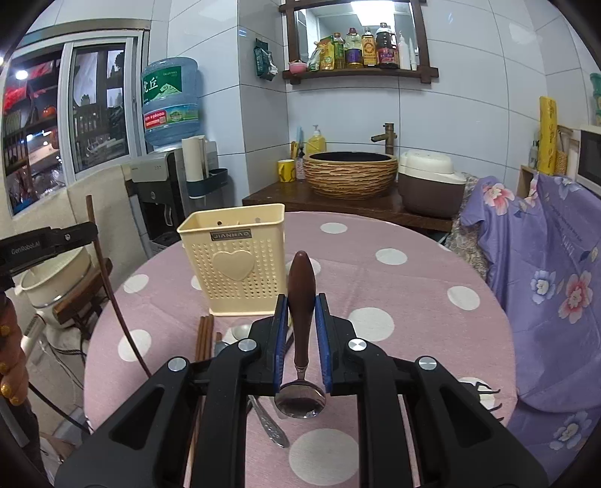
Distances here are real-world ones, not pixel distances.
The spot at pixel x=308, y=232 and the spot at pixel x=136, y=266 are 92.8cm apart.
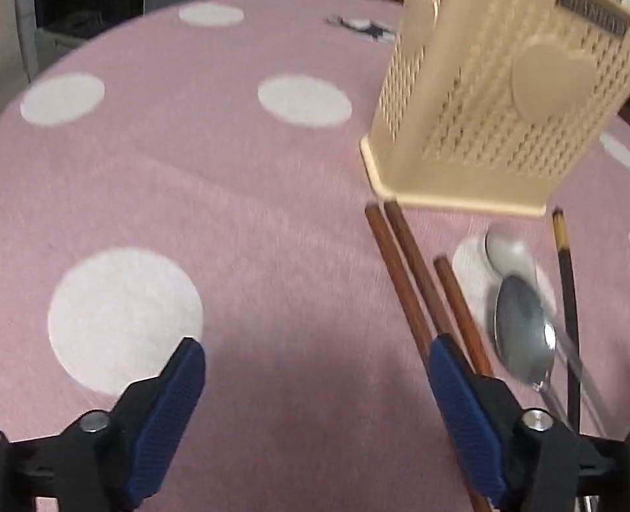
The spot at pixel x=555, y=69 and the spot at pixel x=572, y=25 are 2.5cm apart.
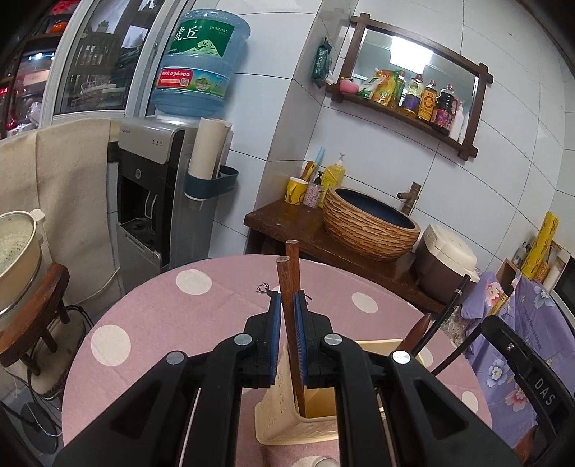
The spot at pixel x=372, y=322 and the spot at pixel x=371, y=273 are 22.3cm apart.
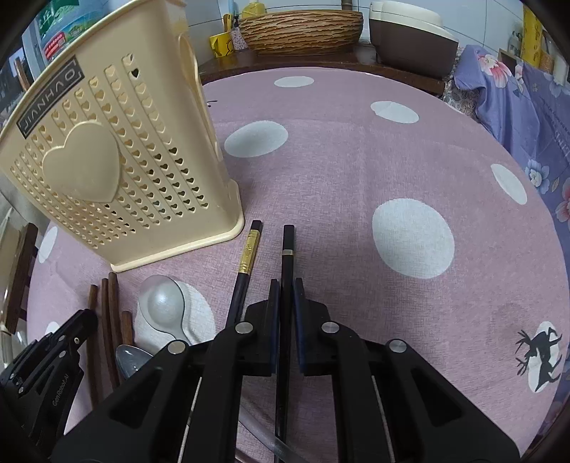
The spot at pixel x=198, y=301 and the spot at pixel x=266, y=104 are 26.9cm apart.
